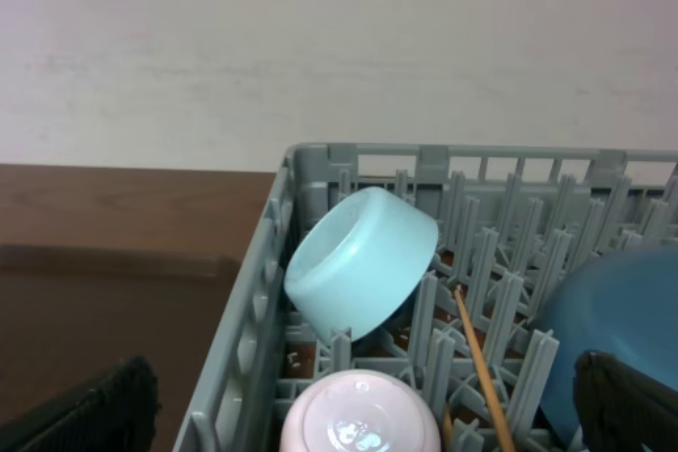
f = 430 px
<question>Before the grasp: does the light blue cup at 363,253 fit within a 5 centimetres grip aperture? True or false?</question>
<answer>False.</answer>
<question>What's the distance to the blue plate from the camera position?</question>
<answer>22.6 centimetres.</answer>
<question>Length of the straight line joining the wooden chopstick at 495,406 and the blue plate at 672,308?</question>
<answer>11.2 centimetres.</answer>
